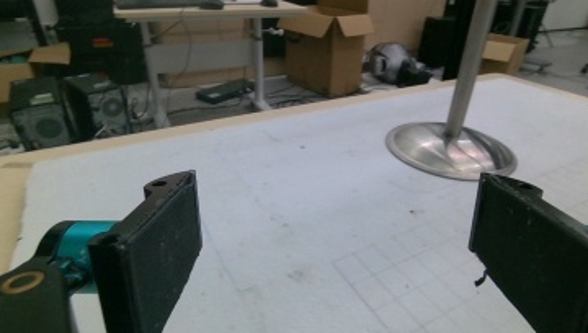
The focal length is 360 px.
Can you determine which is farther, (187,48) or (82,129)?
(187,48)

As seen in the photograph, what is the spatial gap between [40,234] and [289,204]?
0.663 feet

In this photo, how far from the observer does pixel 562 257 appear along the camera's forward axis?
61mm

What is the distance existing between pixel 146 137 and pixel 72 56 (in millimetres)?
2327

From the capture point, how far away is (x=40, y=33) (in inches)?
88.99

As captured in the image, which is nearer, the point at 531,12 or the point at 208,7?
the point at 208,7

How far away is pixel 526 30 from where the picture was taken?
339.8 centimetres

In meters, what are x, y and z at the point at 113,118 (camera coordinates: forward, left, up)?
(1.557, 0.785, 0.209)

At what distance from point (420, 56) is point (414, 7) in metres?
0.424

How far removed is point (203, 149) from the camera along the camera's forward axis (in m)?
0.411

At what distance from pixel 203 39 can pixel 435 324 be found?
6.528ft

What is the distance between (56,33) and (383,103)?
2.433m

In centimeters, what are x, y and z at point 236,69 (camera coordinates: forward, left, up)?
(255.8, 41.3, 69.3)

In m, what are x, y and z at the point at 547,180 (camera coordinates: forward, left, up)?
(0.367, -0.269, -0.015)

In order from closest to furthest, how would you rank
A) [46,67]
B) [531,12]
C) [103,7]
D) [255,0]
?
[255,0]
[46,67]
[103,7]
[531,12]

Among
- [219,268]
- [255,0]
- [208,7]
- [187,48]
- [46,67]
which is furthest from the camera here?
[46,67]

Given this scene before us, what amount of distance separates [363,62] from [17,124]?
2.165 metres

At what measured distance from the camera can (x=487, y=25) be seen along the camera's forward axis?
1.151ft

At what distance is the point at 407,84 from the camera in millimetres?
2507

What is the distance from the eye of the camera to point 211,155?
1.309ft

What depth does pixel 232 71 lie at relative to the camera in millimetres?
2571

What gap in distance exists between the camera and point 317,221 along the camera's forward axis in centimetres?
30.2

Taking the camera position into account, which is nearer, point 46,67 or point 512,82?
point 512,82
